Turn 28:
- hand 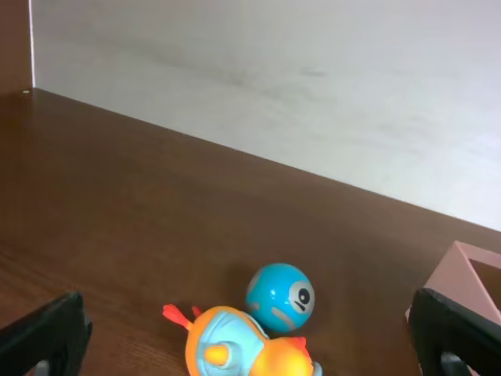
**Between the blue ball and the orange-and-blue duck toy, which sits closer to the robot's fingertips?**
The orange-and-blue duck toy

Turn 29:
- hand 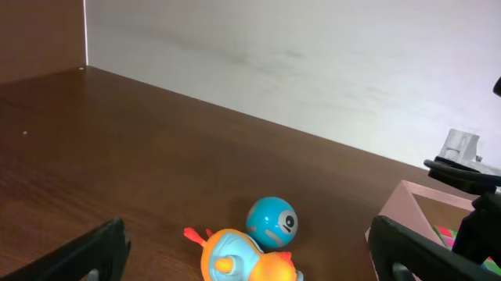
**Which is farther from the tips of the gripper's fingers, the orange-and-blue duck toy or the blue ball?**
The blue ball

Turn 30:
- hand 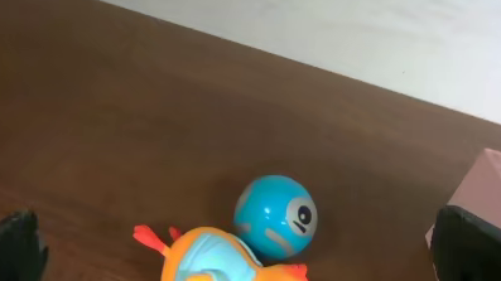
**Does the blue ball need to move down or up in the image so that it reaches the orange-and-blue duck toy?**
Down

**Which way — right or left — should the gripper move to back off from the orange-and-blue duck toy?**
Right

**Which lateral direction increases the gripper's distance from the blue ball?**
Left

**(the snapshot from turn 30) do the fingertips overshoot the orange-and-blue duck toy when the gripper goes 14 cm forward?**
Yes

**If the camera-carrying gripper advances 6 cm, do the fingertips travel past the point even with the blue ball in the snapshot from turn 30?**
No

